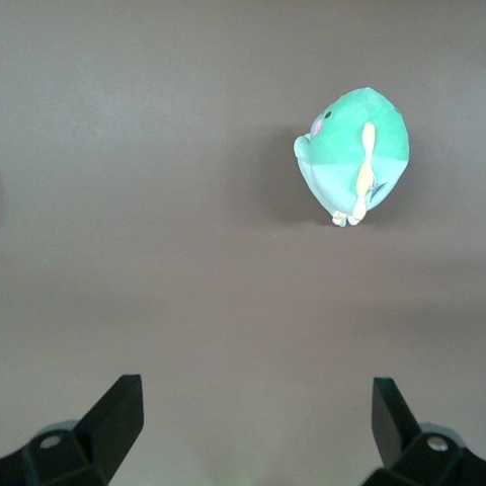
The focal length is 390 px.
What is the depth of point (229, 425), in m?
0.628
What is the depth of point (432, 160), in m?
0.545
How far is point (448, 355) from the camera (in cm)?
59.7
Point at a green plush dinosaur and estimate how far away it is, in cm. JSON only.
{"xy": [356, 153], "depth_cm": 38.3}
